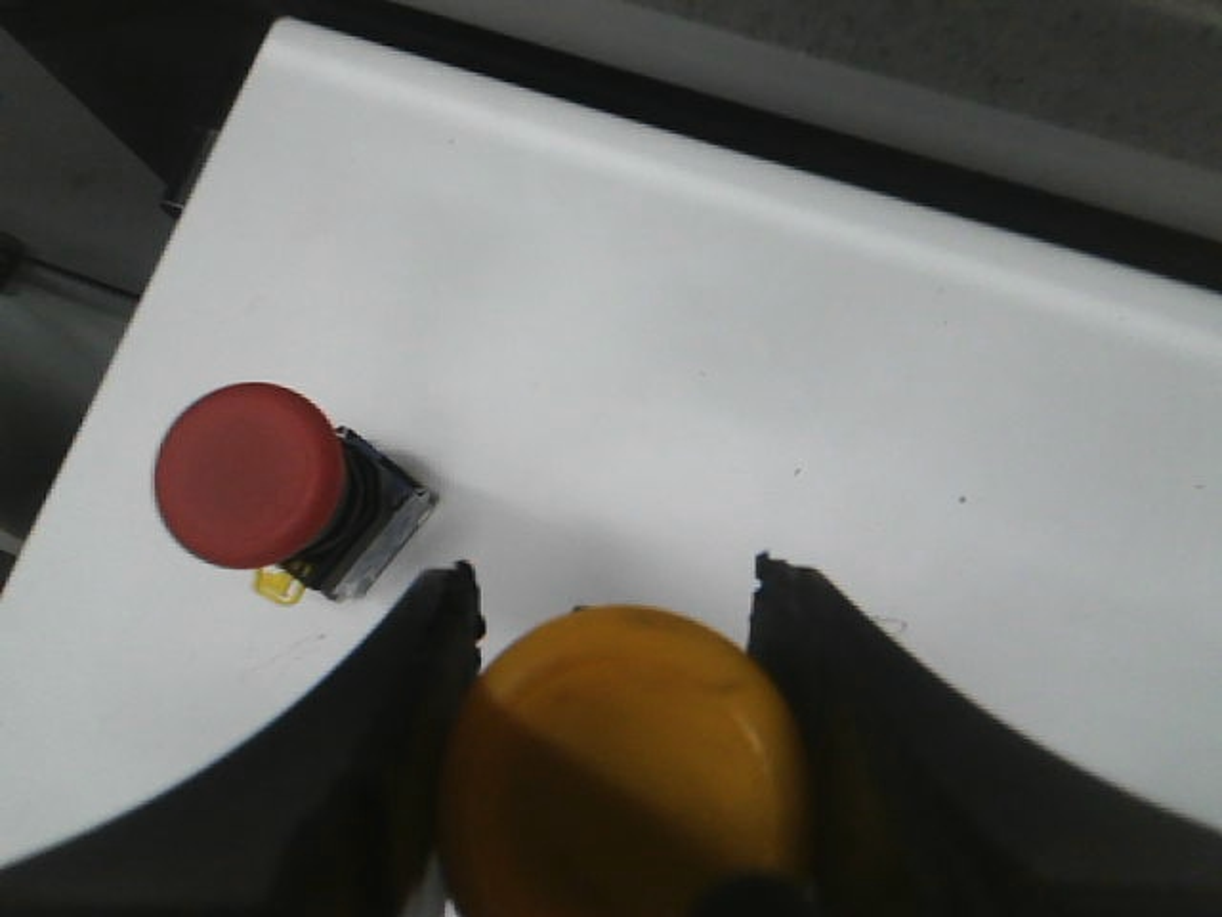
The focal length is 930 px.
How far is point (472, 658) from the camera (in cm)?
12.5
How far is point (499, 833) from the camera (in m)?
0.095
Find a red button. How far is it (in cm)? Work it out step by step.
Position in the image: (249, 482)
Edges: (182, 543), (316, 409)
Size in the image = √((316 - 182)² + (543 - 409)²) = 190 px
True size ≈ 3.7 cm
Depth = focal length × true size / size in the image = 930 × 3.7 / 190 = 18.1 cm
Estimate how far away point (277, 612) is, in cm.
25.6
